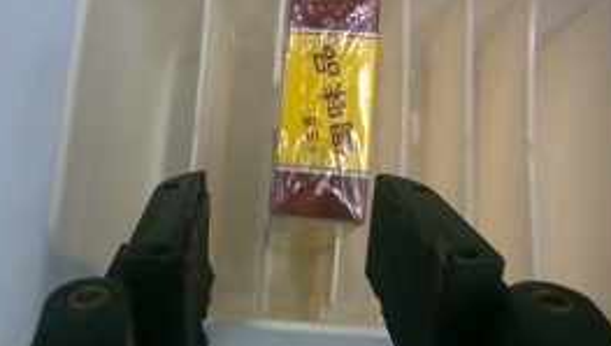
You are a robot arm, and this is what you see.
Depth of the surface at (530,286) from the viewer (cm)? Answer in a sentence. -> The depth of the surface at (530,286) is 7.7 cm.
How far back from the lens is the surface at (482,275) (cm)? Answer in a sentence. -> The surface at (482,275) is at a depth of 7.5 cm.
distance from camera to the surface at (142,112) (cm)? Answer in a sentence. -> The z-distance from the camera to the surface at (142,112) is 22.8 cm.
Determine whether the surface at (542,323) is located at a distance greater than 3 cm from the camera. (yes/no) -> Yes
